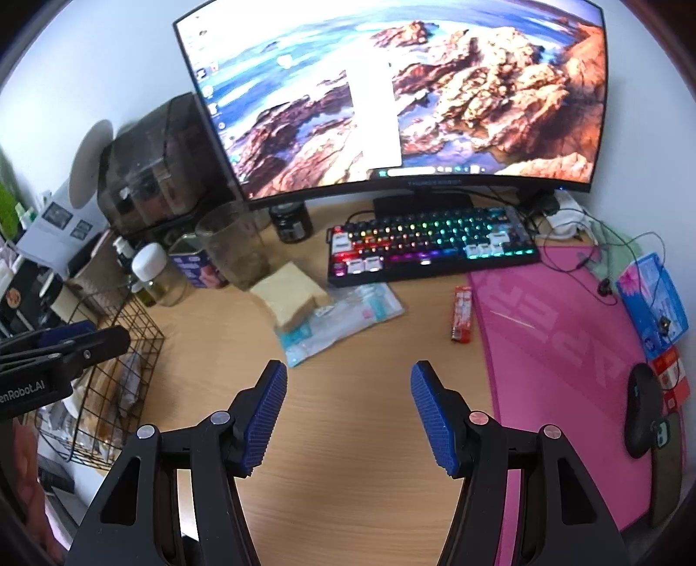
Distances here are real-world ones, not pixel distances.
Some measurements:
Distance between pixel x=236, y=232 and pixel x=230, y=218 please
41 mm

For this image, determine the depth of pixel x=505, y=133.
252 mm

What distance separates pixel x=499, y=292 from the camera?
314 mm

From where this photo was taken, how far away is pixel x=506, y=232?
341 mm

distance camera pixel x=293, y=459
234 mm

Estimate the real-world distance between pixel x=293, y=459 and pixel x=506, y=232.
407 mm

At what distance from the camera does pixel x=408, y=507 appear?
184 mm

Distance of pixel x=236, y=232 from camera < 600 mm?
yes

